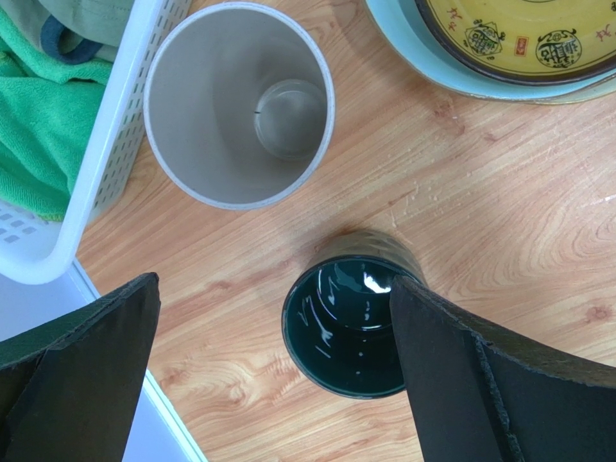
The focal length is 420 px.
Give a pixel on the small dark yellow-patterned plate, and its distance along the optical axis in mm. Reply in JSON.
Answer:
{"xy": [554, 33], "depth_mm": 243}

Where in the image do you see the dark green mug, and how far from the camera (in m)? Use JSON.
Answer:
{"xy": [342, 328], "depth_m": 0.312}

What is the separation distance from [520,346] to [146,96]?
172 millimetres

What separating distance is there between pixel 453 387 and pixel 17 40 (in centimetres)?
32.7

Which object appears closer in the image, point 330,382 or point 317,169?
point 330,382

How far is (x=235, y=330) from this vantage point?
1.142 feet

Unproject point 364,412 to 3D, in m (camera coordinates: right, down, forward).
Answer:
(0.046, 0.150, 0.344)

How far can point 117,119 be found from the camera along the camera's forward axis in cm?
21.5

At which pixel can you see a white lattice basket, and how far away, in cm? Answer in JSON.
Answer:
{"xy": [4, 241], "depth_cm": 25.8}

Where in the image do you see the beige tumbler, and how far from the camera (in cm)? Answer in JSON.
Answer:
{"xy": [238, 103], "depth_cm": 27.6}

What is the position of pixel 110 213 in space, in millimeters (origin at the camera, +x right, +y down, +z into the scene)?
(-169, -15, 344)

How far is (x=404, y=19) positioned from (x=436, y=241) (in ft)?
0.484

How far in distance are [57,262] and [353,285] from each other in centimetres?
19.9

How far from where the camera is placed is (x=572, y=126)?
0.903 feet

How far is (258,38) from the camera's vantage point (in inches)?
8.35

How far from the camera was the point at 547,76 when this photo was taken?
0.239 m

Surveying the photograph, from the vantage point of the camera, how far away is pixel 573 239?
0.950ft

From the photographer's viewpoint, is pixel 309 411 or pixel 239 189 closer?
pixel 239 189

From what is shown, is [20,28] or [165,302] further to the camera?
[165,302]

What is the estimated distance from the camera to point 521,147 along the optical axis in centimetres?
28.3

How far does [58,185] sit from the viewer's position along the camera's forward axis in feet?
0.960
